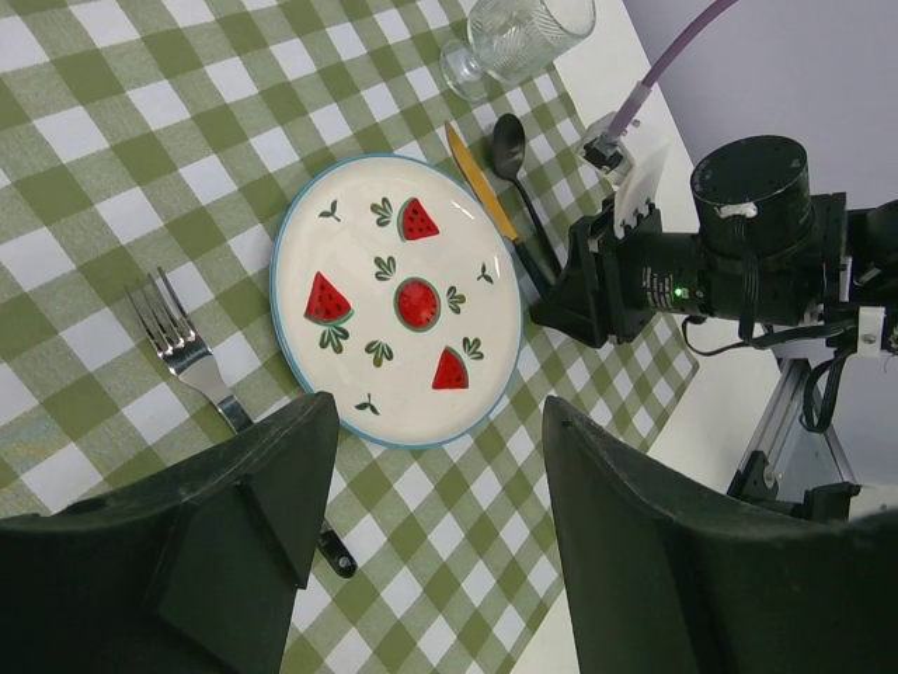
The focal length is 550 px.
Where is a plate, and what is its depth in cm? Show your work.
Location: (397, 295)
Edge pixels: (296, 200), (496, 400)
Size in pixels = sqrt((496 - 296)**2 + (400 - 200)**2) = 283 px
Physical size ~ 20.2 cm
Depth = focal length * physical size / size in pixels = 550 * 20.2 / 283 = 39.3 cm
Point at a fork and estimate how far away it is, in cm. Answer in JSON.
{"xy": [176, 340], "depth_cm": 30.1}
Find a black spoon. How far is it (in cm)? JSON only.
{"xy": [510, 141], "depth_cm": 47.2}
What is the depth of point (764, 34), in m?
0.614
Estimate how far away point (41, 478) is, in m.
0.259
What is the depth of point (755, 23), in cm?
61.2
